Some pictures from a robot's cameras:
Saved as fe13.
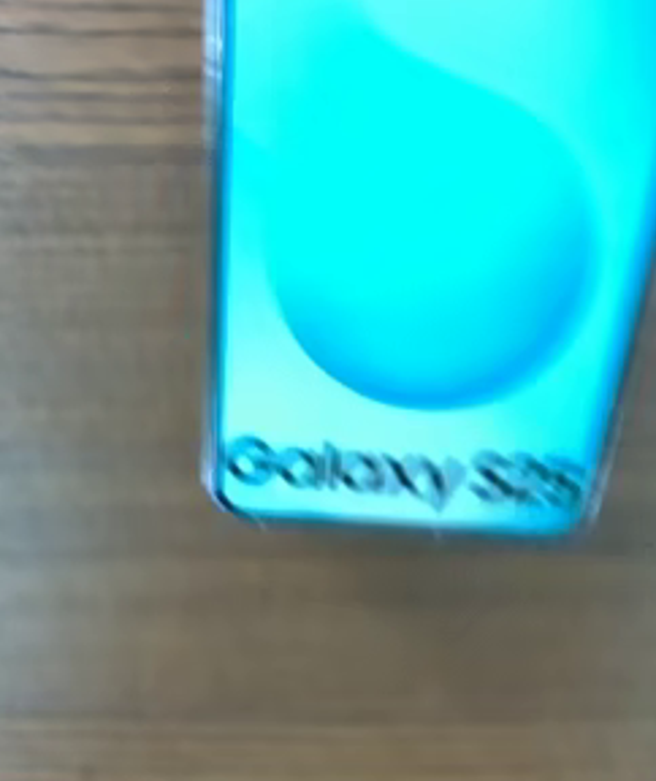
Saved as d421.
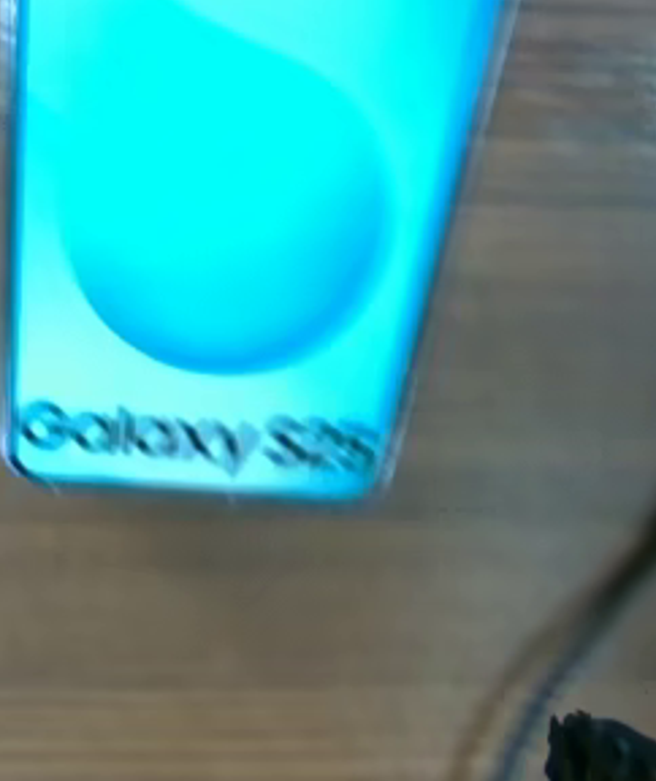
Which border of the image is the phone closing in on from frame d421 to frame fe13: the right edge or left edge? Right edge
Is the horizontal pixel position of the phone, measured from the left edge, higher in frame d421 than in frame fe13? No
